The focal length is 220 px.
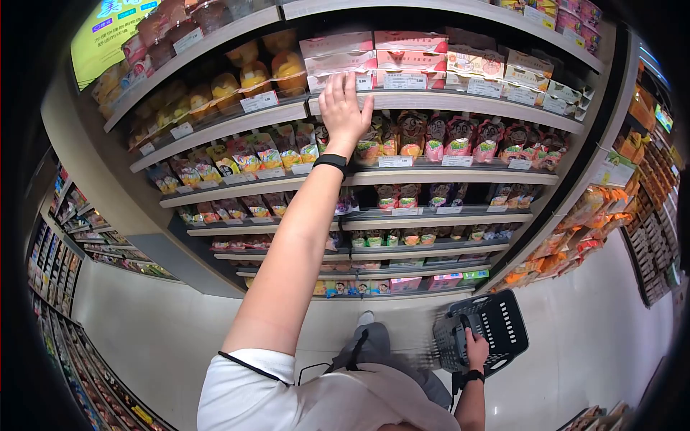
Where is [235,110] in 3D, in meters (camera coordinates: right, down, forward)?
(-0.305, -0.275, 0.439)

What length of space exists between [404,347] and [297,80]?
146.2 centimetres

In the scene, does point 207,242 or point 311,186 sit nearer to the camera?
point 311,186

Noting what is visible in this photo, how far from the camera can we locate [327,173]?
1.226ft

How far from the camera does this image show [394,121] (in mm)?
524

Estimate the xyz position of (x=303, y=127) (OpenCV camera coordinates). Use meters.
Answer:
(-0.140, -0.237, 0.519)

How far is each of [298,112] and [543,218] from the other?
38.32 inches

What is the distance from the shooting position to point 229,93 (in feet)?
1.335

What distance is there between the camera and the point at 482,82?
36.3 cm

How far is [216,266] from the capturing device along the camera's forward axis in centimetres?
107.4

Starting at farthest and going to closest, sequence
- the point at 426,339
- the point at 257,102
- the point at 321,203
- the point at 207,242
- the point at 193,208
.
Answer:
the point at 426,339
the point at 207,242
the point at 193,208
the point at 257,102
the point at 321,203

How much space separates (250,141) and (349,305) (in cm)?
115.9

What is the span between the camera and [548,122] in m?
0.377

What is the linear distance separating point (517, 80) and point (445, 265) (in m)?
0.955

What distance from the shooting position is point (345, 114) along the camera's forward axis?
0.400 meters

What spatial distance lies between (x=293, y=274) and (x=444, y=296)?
1.422 m

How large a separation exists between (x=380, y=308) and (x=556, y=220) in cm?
116.0

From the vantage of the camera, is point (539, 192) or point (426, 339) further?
point (426, 339)

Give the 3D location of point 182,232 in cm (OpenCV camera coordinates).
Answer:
(-84.1, 5.8, 81.5)

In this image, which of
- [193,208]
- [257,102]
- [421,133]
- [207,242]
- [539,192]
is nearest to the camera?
[257,102]

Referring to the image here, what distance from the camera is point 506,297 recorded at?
945 millimetres

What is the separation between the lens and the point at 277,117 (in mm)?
434

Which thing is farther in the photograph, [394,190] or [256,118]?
[394,190]
